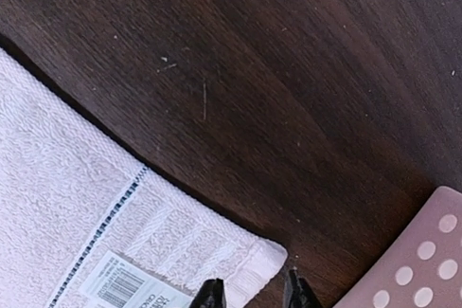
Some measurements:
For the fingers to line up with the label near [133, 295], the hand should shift 5.4 centimetres left.
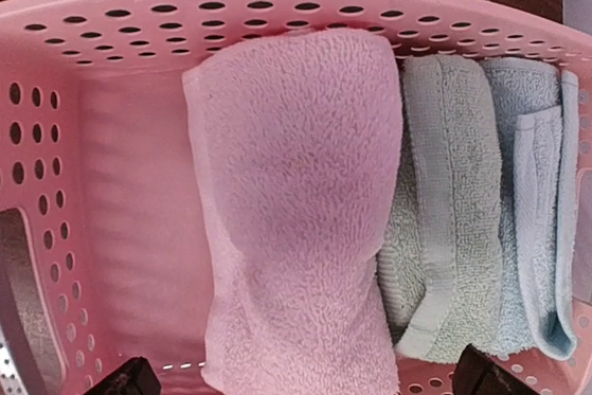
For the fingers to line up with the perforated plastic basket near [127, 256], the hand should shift 9.1 centimetres left.
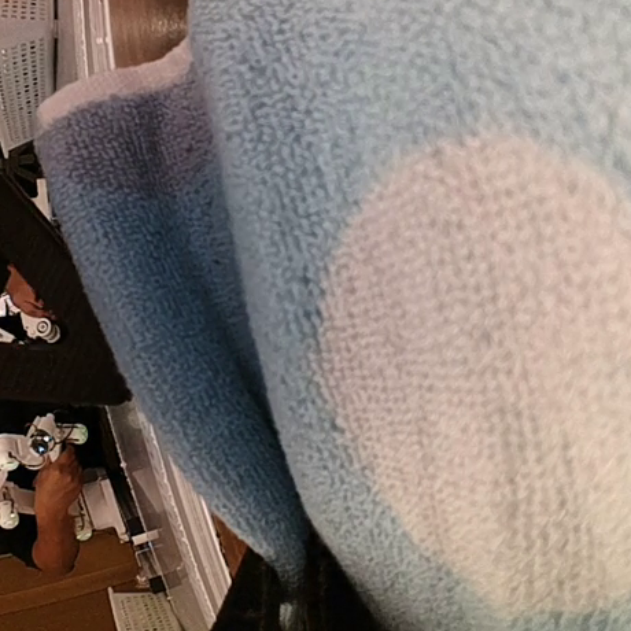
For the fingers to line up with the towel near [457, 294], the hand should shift 1.6 centimetres right.
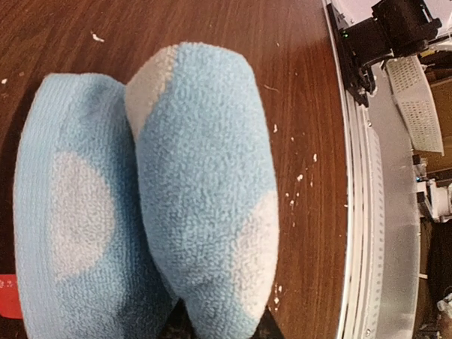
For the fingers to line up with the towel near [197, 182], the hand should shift 0.7 centimetres left.
